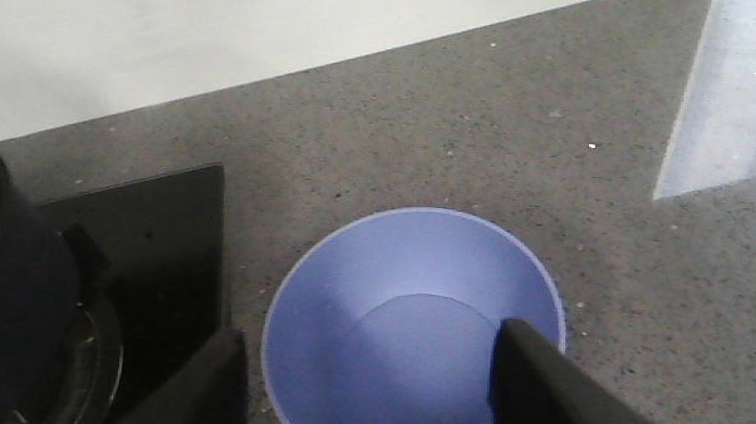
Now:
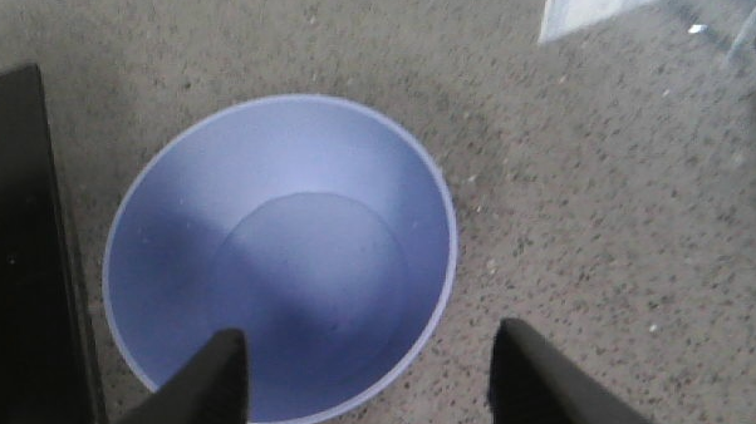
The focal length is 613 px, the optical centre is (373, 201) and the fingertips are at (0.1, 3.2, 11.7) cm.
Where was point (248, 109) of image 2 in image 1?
[391, 216]
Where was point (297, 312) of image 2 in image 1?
[408, 397]
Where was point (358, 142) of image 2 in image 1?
[482, 255]
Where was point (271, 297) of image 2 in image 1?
[387, 381]
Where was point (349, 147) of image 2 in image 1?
[474, 258]
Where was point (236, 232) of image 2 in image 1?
[365, 320]
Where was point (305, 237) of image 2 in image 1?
[423, 333]
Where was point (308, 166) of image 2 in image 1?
[434, 271]
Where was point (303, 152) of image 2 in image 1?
[433, 258]
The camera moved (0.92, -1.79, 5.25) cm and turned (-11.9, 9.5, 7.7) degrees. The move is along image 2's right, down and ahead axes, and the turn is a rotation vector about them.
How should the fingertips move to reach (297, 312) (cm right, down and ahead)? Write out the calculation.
Same point in image 1: (408, 397)
Lens distortion: small
Corrected for the turn = (408, 397) rotated by (11.9, -9.5, -7.7) degrees = (323, 264)
Shift in y = 264 - 312 = -48 px
Pixels from centre = 264 - 201 = 63 px
Depth = (focal length * move down - pixels from centre * move ahead) / shift = (613 * (-1.79) - 63 * 5.25) / (-48) = (-1097.27 - 330.75) / (-48) = -1428.02 / (-48) = 29.8 cm
Right of the camera = (x - centre x) * depth / focal length = (297 - 373) * 29.8 / 613 = -3.7 cm
Down from the camera = (y - centre y) * depth / focal length = (312 - 201) * 29.8 / 613 = 5.4 cm
From the fingertips = (right, down, depth) - fingertips = (-3.7, 5.4, 29.8) - (0.1, 3.2, 11.7) = (-3.8, 2.2, 18.1) cm
If I closed now, would that point be between the fingertips? no
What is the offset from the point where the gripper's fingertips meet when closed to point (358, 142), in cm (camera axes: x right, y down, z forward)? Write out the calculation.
Same point in image 1: (482, 255)
Lens distortion: small
Corrected for the turn = (482, 255) rotated by (11.9, -9.5, -7.7) degrees = (377, 119)
Shift in y = 119 - 142 = -23 px
Pixels from centre = 119 - 201 = -82 px
Depth = (focal length * move down - pixels from centre * move ahead) / shift = (613 * (-1.79) - (-82) * 5.25) / (-23) = (-1097.27 - (-430.5)) / (-23) = -666.77 / (-23) = 29.0 cm
Right of the camera = (x - centre x) * depth / focal length = (358 - 373) * 29.0 / 613 = -0.7 cm
Down from the camera = (y - centre y) * depth / focal length = (142 - 201) * 29.0 / 613 = -2.8 cm
From the fingertips = (right, down, depth) - fingertips = (-0.7, -2.8, 29.0) - (0.1, 3.2, 11.7) = (-0.8, -6.0, 17.3) cm
If I closed now, would that point be between the fingertips? no
